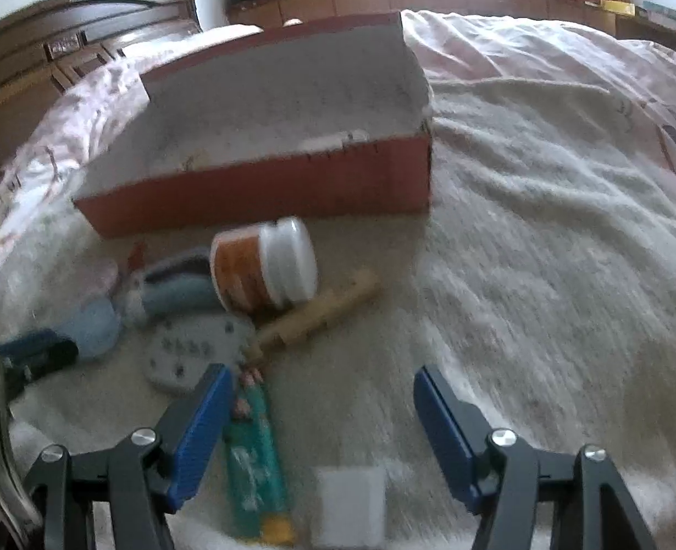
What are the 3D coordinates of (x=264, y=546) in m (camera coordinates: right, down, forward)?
(-0.026, 0.102, 0.094)

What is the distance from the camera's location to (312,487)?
0.380 ft

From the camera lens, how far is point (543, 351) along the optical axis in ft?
0.430

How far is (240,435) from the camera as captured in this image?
124 mm

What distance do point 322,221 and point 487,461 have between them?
163 mm

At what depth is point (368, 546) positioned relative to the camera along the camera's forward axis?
0.265ft

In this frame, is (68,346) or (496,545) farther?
(68,346)

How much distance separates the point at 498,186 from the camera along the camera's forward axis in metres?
0.196

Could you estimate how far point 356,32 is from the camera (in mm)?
235

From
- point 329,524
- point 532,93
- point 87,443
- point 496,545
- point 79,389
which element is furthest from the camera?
point 532,93

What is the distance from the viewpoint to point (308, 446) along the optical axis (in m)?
0.127

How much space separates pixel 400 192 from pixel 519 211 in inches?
2.97

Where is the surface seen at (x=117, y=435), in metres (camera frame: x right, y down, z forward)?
(-0.118, 0.087, 0.138)

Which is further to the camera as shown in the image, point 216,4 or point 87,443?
point 216,4

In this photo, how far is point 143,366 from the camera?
16.1 centimetres

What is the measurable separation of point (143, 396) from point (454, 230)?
0.195 m

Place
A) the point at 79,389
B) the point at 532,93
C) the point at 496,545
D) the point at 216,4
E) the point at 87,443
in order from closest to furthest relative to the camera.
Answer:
the point at 496,545 < the point at 87,443 < the point at 79,389 < the point at 532,93 < the point at 216,4

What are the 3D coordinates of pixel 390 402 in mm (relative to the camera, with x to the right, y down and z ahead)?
(22, 53, 133)

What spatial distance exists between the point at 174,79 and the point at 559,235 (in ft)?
1.223

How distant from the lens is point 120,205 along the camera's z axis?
0.212 meters

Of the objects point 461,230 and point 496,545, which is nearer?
point 496,545

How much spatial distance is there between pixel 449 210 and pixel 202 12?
7.577ft

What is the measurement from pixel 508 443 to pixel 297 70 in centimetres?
32.2
